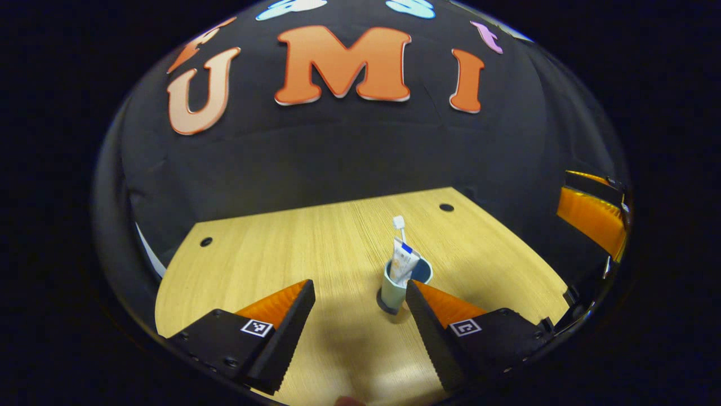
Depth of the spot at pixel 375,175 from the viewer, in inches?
19.6 inches.

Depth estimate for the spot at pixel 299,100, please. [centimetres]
32.2 centimetres.

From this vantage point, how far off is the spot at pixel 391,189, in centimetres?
54.4 centimetres.

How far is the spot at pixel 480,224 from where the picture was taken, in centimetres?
44.9 centimetres.

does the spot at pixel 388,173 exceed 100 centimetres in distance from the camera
Nope.

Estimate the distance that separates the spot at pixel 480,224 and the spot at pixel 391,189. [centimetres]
30.6 centimetres.

